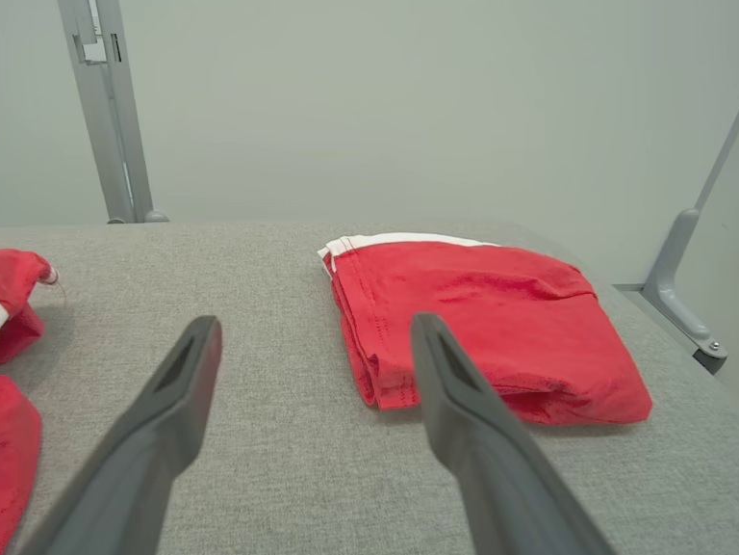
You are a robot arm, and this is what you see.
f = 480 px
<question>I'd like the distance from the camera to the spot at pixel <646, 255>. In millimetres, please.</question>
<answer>933 mm, roughly.</answer>
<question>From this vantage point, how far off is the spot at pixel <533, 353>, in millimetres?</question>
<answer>About 271 mm from the camera.</answer>
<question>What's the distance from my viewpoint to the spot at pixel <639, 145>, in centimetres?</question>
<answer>It's about 80.8 cm away.</answer>
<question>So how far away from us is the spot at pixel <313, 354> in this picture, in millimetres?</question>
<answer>289 mm or so.</answer>
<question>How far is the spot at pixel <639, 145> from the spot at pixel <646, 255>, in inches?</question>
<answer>Roughly 8.7 in in a straight line.</answer>
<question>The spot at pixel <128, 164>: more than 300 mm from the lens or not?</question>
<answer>yes</answer>
